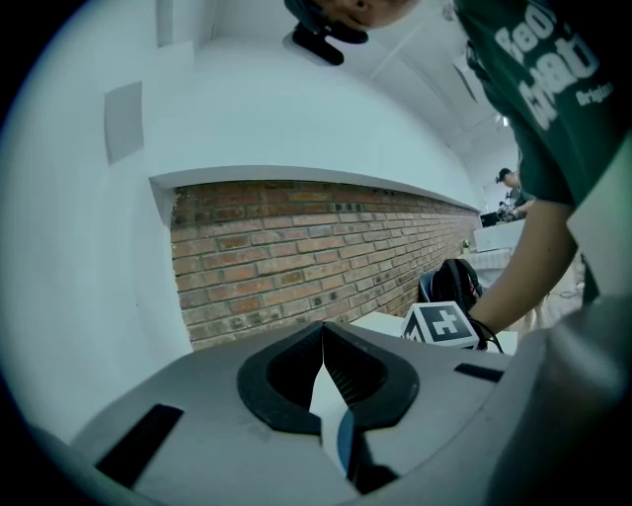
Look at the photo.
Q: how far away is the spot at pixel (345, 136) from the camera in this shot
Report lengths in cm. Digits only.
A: 65.9
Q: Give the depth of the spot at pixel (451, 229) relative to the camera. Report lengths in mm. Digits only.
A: 1481
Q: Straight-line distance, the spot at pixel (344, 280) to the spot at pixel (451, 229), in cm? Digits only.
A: 178.6
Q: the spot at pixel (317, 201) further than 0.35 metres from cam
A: Yes.
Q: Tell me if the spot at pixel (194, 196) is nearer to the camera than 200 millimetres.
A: No.
